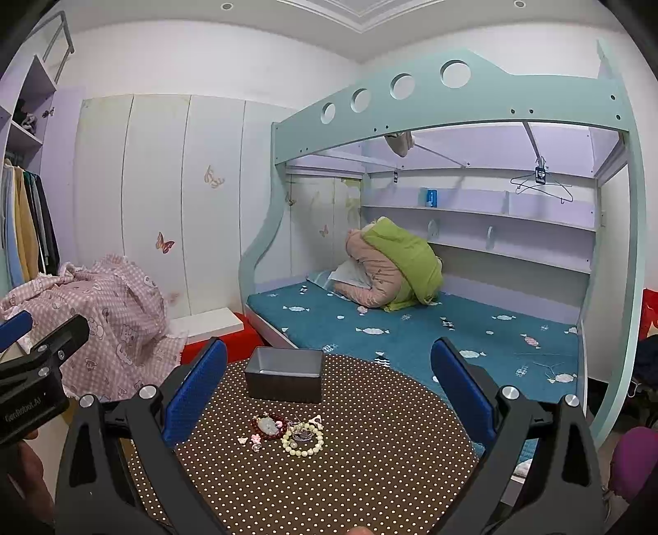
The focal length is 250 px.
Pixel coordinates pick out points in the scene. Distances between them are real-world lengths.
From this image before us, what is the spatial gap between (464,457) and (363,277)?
1395 mm

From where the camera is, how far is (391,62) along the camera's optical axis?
1690 millimetres

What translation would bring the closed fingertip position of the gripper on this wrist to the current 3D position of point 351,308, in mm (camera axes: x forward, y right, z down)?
(1437, 139, 216)

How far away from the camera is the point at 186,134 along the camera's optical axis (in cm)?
124.4

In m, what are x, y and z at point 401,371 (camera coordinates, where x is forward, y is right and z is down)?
(0.934, 0.292, 0.417)

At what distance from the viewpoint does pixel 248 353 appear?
142.4 cm

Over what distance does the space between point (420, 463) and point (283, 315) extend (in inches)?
48.66

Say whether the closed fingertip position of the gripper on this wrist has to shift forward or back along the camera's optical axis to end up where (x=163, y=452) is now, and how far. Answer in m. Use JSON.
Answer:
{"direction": "back", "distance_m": 0.087}

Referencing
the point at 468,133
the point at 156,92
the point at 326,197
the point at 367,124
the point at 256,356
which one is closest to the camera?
the point at 256,356

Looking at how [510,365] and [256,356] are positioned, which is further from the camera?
[510,365]

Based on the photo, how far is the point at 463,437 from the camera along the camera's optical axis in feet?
1.024

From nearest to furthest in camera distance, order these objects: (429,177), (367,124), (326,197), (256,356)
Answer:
(256,356) → (367,124) → (429,177) → (326,197)

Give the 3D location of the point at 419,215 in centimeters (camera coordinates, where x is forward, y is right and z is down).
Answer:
(181.5, 68.8, -40.2)

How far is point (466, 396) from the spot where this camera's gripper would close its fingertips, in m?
0.074

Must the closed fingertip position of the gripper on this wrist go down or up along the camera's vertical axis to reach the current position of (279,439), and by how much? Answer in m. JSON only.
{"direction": "down", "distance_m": 0.244}

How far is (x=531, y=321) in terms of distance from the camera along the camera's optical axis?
1.171 m

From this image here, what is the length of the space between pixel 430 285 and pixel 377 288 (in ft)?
1.115

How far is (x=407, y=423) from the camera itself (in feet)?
1.219

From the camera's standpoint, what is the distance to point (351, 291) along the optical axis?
1660mm

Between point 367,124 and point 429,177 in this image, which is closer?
point 367,124

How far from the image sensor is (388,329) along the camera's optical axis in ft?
4.247

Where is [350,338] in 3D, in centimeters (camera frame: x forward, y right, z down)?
(120.8, 10.4, 34.5)

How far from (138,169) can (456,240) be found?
2.116 m

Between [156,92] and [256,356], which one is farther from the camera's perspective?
[156,92]

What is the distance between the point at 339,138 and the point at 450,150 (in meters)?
0.952

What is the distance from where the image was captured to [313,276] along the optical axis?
2012mm

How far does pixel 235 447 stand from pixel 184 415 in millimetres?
354
